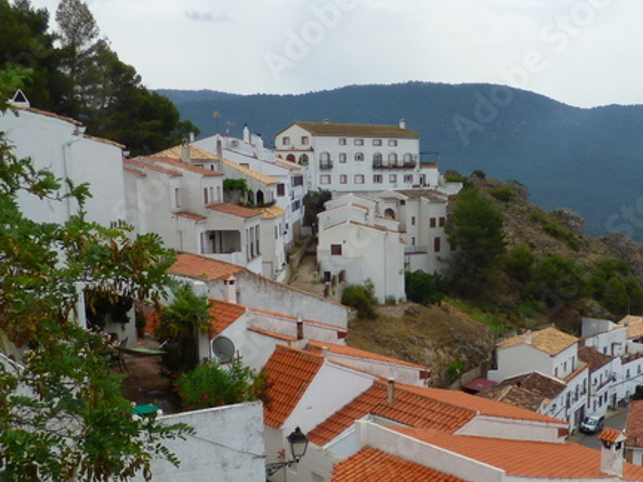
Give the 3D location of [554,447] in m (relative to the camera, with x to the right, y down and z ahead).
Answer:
(4.81, 4.24, 15.89)

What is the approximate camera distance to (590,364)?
47.3 meters

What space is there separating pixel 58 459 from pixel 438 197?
51.5 meters

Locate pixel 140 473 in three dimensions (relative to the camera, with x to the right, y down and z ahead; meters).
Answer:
(-2.02, 2.64, 9.23)

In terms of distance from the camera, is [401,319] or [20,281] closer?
[20,281]

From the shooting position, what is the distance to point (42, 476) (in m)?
4.14

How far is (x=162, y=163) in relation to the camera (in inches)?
1331

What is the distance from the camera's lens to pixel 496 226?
52.3m

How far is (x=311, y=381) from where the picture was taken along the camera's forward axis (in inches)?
681

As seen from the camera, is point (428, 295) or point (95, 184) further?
point (428, 295)

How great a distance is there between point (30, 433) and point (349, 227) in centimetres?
4001

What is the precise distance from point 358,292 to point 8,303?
37.8 m

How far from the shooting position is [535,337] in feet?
146

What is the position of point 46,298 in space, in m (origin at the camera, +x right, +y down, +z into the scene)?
(-1.31, 0.30, 4.17)

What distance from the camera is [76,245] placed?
4.25 m

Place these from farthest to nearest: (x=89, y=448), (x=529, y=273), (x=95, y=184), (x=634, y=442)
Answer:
(x=529, y=273)
(x=634, y=442)
(x=95, y=184)
(x=89, y=448)

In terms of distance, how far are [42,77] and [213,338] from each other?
2134 cm

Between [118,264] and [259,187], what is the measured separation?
40619 mm

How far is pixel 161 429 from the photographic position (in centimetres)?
415

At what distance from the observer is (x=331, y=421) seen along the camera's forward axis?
1728 cm

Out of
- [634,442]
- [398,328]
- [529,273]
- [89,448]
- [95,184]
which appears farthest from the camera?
[529,273]

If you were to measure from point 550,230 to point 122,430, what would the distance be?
63.5 m
